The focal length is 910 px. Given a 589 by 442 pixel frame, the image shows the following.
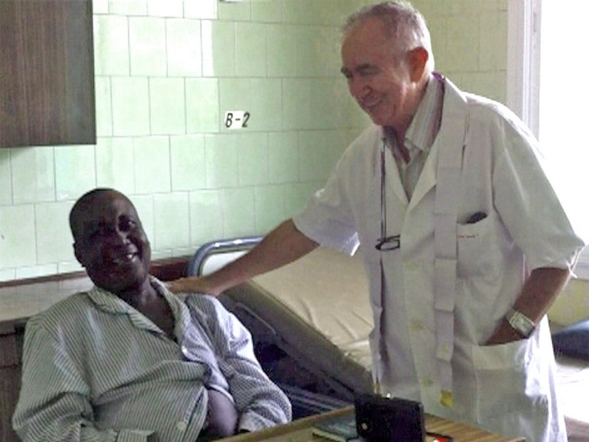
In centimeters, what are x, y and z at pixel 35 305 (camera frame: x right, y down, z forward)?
(-89, 29, 313)

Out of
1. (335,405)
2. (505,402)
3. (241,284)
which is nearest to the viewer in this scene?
(505,402)

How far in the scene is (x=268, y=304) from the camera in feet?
11.2

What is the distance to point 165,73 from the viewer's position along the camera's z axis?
12.3 ft

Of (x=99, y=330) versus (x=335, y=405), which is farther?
(x=335, y=405)

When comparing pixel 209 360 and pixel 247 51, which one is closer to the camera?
pixel 209 360

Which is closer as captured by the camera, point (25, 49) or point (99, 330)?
point (99, 330)

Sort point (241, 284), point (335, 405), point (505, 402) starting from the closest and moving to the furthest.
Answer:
point (505, 402), point (335, 405), point (241, 284)

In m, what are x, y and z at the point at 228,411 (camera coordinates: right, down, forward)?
(-0.17, 0.48, 2.29)

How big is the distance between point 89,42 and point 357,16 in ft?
4.74

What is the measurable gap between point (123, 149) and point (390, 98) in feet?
6.16

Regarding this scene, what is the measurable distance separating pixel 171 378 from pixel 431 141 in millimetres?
846

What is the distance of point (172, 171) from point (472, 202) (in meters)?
2.02

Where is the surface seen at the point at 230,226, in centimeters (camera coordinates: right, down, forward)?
(-28, 2, 403)

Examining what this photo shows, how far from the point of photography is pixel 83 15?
3170mm

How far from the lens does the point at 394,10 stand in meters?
2.01

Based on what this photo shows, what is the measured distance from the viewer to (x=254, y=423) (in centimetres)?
226

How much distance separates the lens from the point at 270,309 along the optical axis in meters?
3.39

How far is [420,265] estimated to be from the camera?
2.05 metres

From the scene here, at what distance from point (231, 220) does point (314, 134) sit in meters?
0.61

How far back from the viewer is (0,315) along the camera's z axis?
298cm

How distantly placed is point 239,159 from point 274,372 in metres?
1.01

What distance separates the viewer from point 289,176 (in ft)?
13.8
